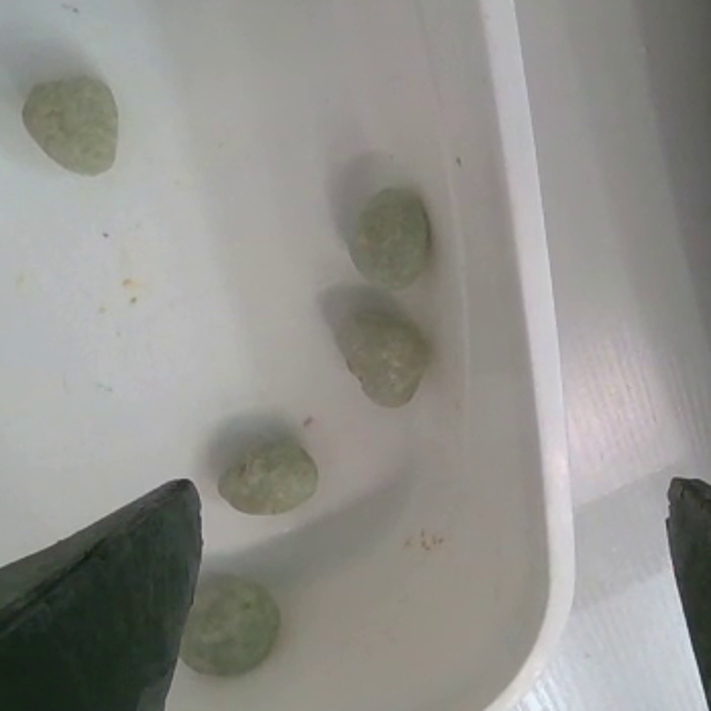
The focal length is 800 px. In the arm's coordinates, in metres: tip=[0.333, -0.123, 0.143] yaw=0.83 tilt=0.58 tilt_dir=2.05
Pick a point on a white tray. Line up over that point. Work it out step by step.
White tray: at (27, 343)
Spot straight below the gripper: (356, 341)
Offset right in the picture ≈ -0.101 m
Offset up in the picture ≈ 0.004 m
Picture right, in the arm's axes = (cos(yaw), sin(yaw)) = (cos(0.83), sin(0.83)) = (0.675, 0.738)
Picture up, in the arm's axes = (-sin(yaw), cos(yaw)) = (-0.738, 0.675)
Move = offset right * picture right + offset up * picture up = -0.101 * (0.675, 0.738) + 0.004 * (-0.738, 0.675) = (-0.071, -0.072) m
New position = tip + move = (0.333, -0.123) + (-0.071, -0.072) = (0.262, -0.195) m
Distance to move = sqrt((-0.071)^2 + (-0.072)^2) = 0.101 m
Already lined up (within 0.02 m)? 0.101 >= 0.02, so no
